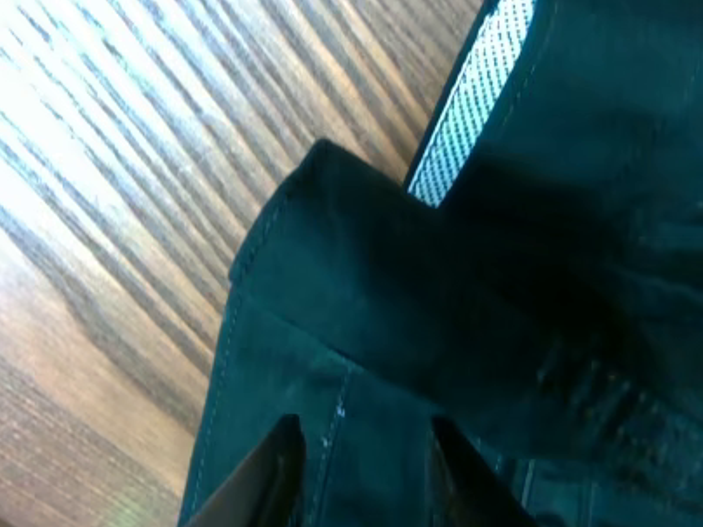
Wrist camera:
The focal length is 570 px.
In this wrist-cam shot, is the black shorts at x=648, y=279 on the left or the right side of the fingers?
Right, I think.
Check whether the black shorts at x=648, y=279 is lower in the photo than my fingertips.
No.
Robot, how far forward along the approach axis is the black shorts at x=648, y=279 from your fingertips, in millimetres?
Estimated 56 millimetres.
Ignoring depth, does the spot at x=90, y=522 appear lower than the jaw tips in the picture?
Yes.
